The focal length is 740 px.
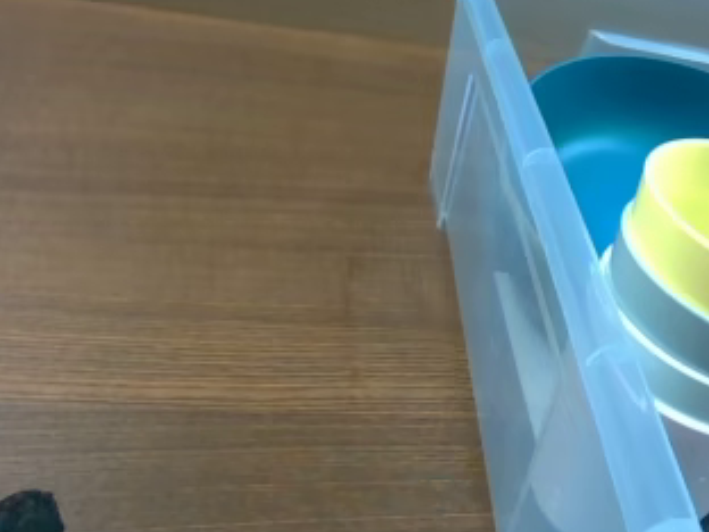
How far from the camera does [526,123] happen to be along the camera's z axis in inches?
9.43

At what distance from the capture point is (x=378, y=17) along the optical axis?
0.59 meters

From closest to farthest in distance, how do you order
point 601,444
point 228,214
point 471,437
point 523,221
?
point 601,444 < point 523,221 < point 471,437 < point 228,214

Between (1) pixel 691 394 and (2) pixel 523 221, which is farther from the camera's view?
(2) pixel 523 221

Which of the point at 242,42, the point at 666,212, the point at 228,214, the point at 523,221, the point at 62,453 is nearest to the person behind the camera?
the point at 666,212

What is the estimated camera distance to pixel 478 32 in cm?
30.1

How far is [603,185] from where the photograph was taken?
39.0 centimetres

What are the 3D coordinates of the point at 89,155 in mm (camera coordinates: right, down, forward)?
(-142, -60, 415)

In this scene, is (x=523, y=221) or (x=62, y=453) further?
(x=62, y=453)

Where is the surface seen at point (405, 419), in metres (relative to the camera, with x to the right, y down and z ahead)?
(0.022, 0.063, 0.304)

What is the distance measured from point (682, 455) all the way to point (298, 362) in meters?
0.16

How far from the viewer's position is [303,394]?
30.7 centimetres

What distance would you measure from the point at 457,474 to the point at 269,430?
7.5 cm

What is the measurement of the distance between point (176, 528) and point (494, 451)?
119 millimetres

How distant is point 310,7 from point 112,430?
402mm

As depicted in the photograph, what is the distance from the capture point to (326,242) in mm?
387

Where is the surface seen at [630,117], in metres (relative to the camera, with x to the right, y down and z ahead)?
(0.154, -0.083, 0.397)

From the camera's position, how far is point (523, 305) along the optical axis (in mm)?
243

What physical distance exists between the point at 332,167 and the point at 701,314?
0.29 m

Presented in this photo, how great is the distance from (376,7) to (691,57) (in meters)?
0.26

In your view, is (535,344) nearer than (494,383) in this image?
Yes

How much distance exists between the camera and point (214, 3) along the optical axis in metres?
0.57

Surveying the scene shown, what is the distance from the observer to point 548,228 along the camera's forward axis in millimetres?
200
